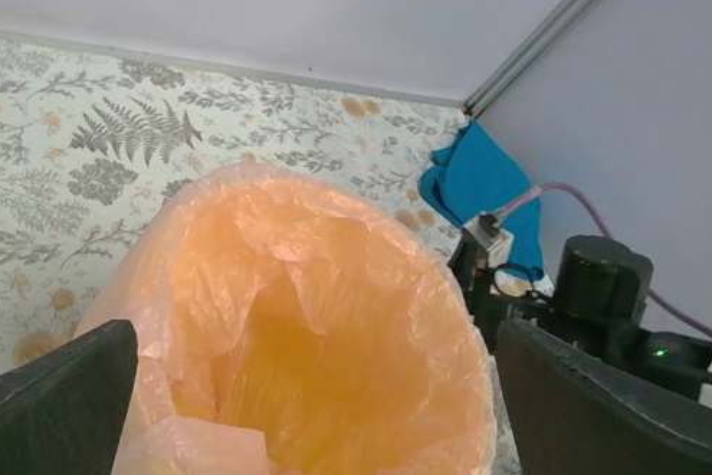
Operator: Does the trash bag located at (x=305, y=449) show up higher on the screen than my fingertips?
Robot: no
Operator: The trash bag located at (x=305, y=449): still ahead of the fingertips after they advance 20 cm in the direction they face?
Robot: no
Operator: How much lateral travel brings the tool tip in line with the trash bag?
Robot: left 1.4 cm
